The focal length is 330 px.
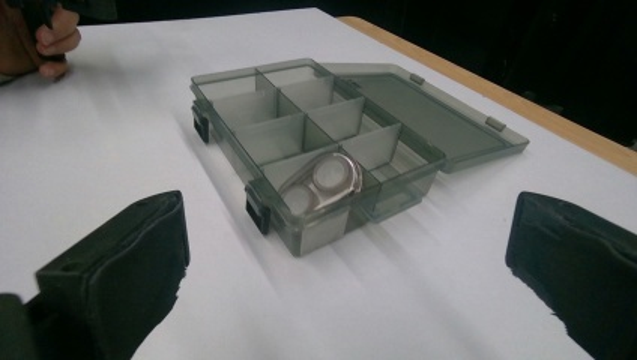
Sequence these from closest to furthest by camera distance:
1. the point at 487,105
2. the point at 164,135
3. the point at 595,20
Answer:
the point at 164,135
the point at 487,105
the point at 595,20

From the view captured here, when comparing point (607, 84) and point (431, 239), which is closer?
point (431, 239)

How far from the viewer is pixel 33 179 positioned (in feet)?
0.80

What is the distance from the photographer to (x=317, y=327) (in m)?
0.18

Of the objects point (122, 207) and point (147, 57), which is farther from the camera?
point (147, 57)

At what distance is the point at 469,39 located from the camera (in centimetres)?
135.5

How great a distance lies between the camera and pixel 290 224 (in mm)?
188

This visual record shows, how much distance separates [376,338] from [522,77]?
4.734 ft

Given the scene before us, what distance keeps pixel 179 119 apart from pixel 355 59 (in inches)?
10.55

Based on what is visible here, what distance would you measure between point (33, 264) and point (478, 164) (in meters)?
0.34

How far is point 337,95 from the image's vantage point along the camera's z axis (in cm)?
33.1

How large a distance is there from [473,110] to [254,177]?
26.9 cm

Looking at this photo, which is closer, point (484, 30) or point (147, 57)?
point (147, 57)

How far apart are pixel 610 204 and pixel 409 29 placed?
4.372 ft

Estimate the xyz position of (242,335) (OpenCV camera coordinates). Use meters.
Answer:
(-0.040, 0.084, 0.174)

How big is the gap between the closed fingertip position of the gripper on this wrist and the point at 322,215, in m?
0.08

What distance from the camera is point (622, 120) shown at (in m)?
1.09

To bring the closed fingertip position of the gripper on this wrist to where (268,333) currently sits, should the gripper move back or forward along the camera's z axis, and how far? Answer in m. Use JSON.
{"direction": "forward", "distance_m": 0.064}

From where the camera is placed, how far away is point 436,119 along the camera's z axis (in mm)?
353

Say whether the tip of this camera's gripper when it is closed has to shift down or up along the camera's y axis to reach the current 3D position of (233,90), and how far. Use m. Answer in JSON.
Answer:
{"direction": "up", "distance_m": 0.095}

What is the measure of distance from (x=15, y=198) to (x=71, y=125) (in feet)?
0.31

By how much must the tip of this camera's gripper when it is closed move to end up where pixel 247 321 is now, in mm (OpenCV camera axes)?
(-48, 72, 68)

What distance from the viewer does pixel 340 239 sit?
0.745 feet

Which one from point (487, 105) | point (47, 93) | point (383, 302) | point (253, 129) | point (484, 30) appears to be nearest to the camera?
point (383, 302)

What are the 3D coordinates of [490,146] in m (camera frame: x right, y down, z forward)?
(0.170, -0.033, 0.320)

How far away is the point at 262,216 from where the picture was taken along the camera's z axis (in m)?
0.21

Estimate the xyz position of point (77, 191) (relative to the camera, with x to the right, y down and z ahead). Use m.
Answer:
(-0.178, 0.009, 0.239)
